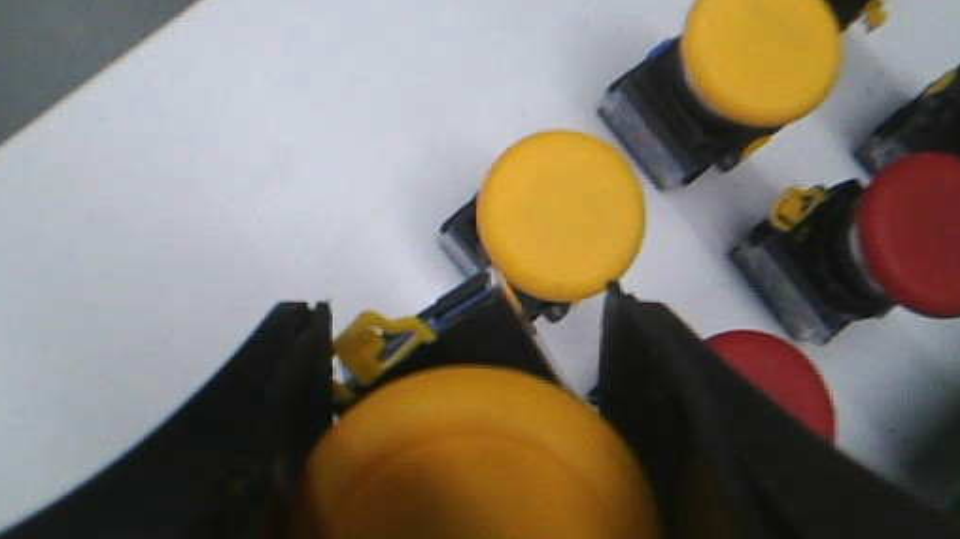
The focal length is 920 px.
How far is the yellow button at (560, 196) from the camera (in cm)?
20.6
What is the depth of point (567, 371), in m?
0.272
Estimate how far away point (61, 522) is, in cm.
7.1
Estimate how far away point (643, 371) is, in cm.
11.3
